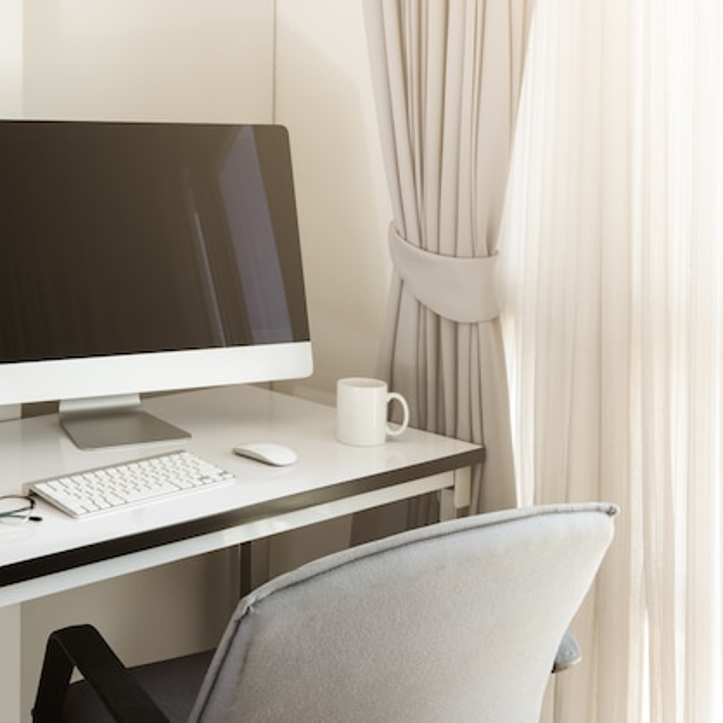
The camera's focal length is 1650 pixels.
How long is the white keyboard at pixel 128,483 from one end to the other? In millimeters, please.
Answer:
267 mm.
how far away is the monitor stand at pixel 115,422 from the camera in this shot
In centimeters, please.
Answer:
240.7 cm.
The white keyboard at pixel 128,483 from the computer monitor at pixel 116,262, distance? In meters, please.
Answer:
0.369 m.
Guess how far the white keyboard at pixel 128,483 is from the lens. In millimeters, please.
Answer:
2127 mm.
